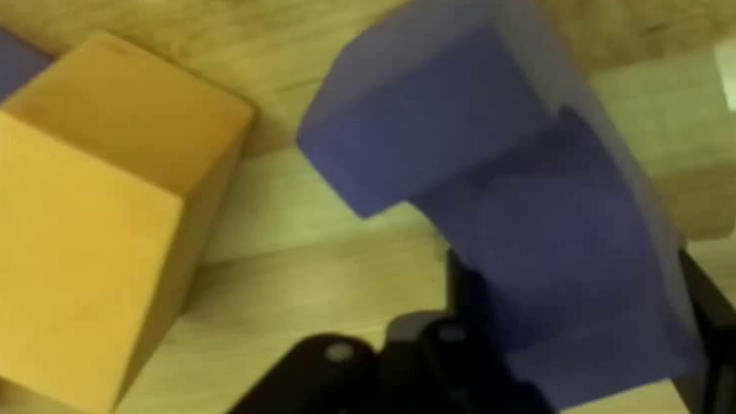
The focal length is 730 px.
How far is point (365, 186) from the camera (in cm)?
12.8
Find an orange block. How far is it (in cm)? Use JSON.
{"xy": [115, 137], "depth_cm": 13.7}
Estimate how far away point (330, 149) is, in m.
0.12
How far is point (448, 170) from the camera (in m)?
0.12
